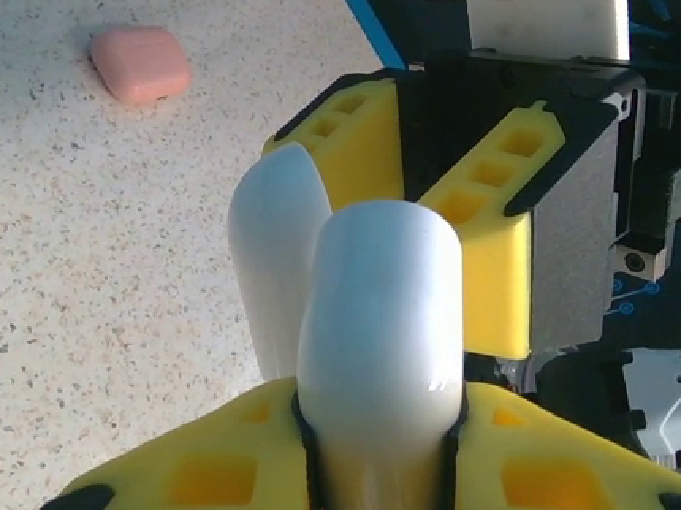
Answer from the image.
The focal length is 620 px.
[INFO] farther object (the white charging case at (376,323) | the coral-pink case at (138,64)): coral-pink case
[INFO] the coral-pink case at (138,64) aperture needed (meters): 0.056
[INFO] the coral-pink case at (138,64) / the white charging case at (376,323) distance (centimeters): 32.4
